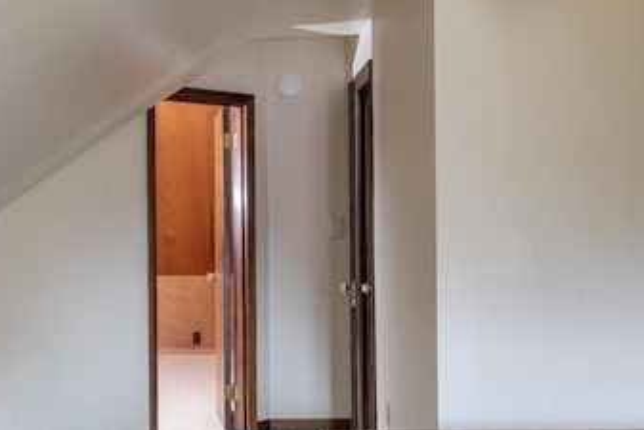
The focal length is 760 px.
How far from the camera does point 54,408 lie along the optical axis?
3568mm

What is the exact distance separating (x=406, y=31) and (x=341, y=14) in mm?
603

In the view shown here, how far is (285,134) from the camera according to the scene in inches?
178

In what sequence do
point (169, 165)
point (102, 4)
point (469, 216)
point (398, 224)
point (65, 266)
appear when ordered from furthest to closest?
point (169, 165), point (65, 266), point (398, 224), point (469, 216), point (102, 4)

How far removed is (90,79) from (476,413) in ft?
5.50

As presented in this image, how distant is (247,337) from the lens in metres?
4.40

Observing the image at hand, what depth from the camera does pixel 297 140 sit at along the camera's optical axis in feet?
14.9

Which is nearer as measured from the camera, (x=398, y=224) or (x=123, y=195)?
(x=398, y=224)

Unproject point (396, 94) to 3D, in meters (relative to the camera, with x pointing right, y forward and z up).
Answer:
(0.28, 2.96, 0.46)

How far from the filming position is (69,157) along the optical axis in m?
3.48

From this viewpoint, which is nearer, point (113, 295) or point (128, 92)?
point (128, 92)

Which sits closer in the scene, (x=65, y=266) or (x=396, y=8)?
(x=396, y=8)

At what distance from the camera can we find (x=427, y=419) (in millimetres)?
2529

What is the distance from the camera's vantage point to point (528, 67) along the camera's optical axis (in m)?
2.48

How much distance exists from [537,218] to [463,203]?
0.24 m

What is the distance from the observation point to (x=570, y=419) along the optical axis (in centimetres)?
247

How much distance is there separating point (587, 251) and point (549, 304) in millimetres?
205

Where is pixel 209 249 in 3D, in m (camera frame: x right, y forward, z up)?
(-1.11, 7.31, -0.34)

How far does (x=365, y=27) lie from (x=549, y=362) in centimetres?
198

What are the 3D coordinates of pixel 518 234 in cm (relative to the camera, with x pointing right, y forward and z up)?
(61, 247, -6)

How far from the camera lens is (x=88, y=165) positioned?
373 centimetres

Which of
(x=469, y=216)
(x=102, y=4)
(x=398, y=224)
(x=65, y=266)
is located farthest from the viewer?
(x=65, y=266)

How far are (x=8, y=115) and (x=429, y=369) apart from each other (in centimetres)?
158
